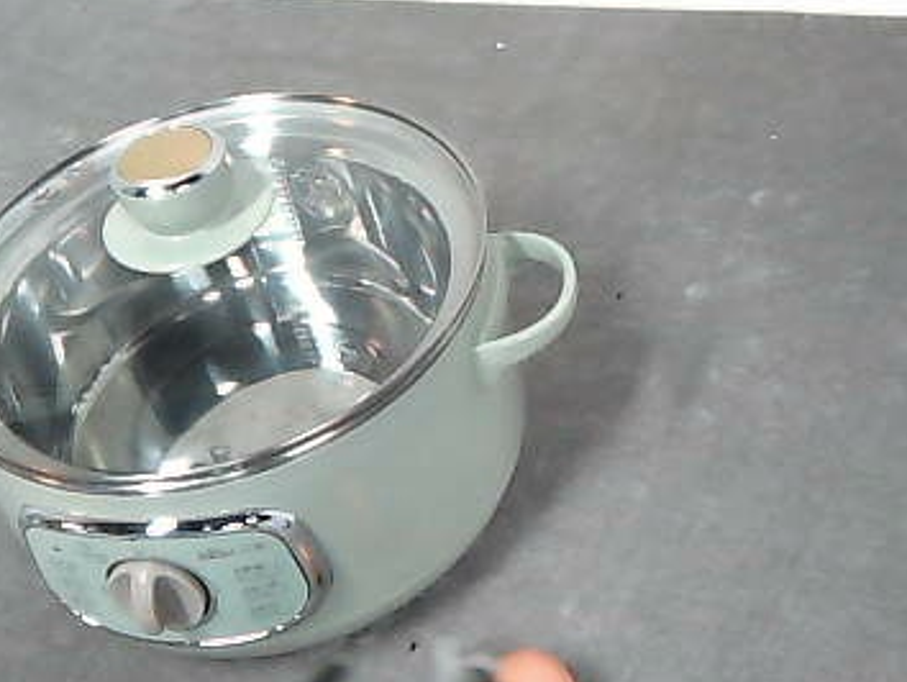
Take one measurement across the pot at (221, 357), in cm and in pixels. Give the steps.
Physical size ≈ 22.4 cm
Edge pixels: (10, 522), (483, 225)
Apparent size = √((483 - 10)² + (522 - 225)²) = 559 px
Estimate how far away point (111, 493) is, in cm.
41.8
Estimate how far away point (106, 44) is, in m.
0.91
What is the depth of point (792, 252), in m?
0.63
